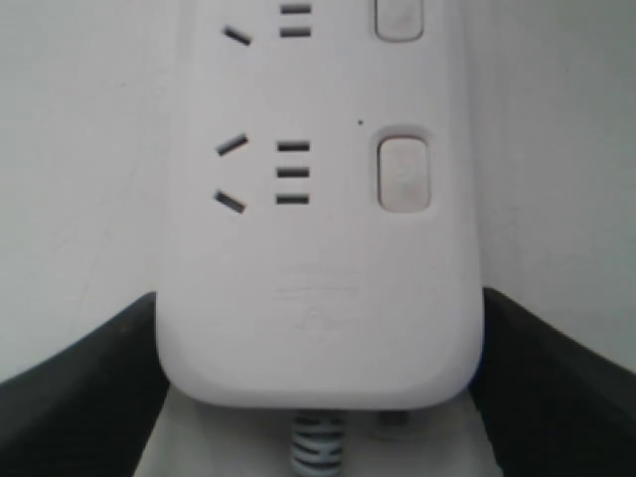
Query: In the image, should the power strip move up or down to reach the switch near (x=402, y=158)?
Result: up
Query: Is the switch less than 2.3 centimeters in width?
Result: yep
